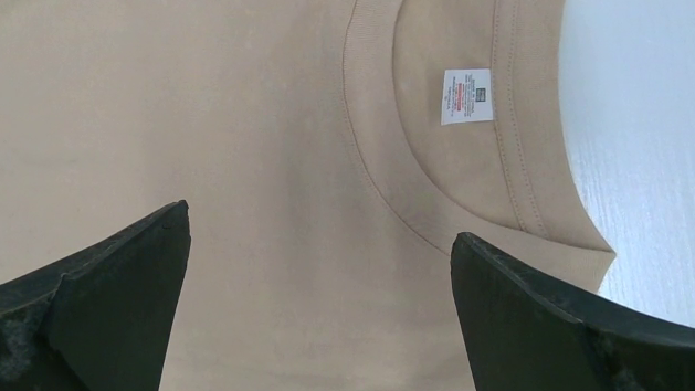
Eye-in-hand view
**Question:** Is the target, the beige t-shirt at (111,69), left or right of where the fingers are?
**Answer:** Left.

**Question:** what is distance of the beige t-shirt to the camera
[inches] A rough figure will do.
**Answer:** Approximately 11in.

